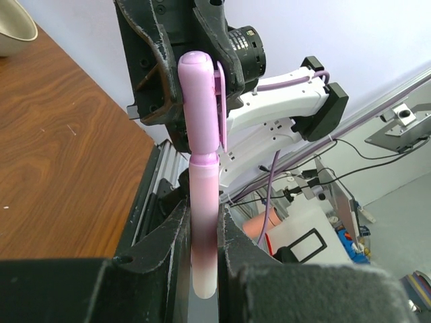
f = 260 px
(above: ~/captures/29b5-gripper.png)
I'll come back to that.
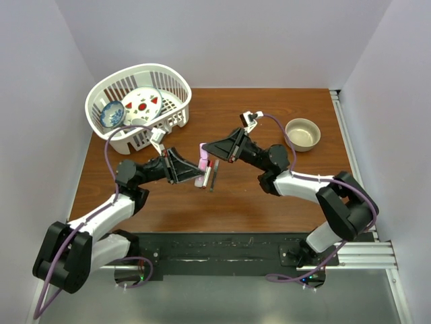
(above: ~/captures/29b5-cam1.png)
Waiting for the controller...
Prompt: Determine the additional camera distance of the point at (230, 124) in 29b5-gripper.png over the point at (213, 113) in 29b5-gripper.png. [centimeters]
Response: 23.4 centimetres

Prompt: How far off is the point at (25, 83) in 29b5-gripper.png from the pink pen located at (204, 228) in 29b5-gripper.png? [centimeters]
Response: 50.9 centimetres

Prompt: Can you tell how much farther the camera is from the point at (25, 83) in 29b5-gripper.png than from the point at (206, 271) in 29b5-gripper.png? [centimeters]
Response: 32.6 centimetres

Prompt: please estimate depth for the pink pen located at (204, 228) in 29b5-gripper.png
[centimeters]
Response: 13.2 centimetres

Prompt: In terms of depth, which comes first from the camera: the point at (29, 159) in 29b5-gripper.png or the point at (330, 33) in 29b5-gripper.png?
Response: The point at (29, 159) in 29b5-gripper.png

